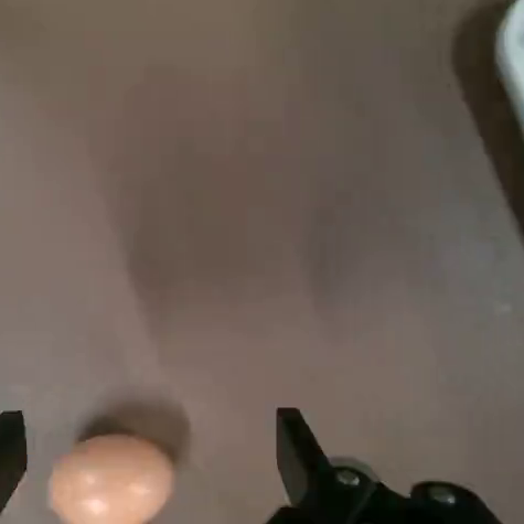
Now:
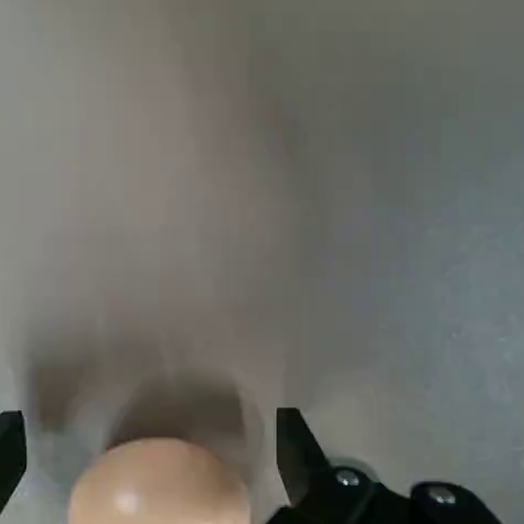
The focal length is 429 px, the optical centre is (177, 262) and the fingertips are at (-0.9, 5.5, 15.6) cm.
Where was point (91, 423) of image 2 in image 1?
[65, 420]
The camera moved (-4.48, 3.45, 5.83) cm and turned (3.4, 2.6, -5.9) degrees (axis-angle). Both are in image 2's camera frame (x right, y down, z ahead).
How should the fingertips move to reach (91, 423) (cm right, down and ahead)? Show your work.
In image 1: (65, 420)
Lens distortion: small
With the camera's turn undone = (65, 420) rotated by (-3.4, -2.6, 5.9) degrees = (23, 438)
Shift in x = 23 - 91 = -68 px
Pixels from centre = 23 - 177 = -154 px
Depth = (focal length * move right - pixels from centre * move ahead) / shift = (429 * (-4.48) - (-154) * 5.83) / (-68) = (-1921.92 - (-897.82)) / (-68) = -1024.1 / (-68) = 15.1 cm
Right of the camera = (x - centre x) * depth / focal length = (91 - 177) * 15.1 / 429 = -3.0 cm
Down from the camera = (y - centre y) * depth / focal length = (423 - 262) * 15.1 / 429 = 5.7 cm
Offset = (right, down, depth) - fingertips = (-3.0, 5.7, 15.1) - (-0.9, 5.5, 15.6) = (-2.1, 0.2, -0.5) cm
If I closed now, would that point be between the fingertips? maybe
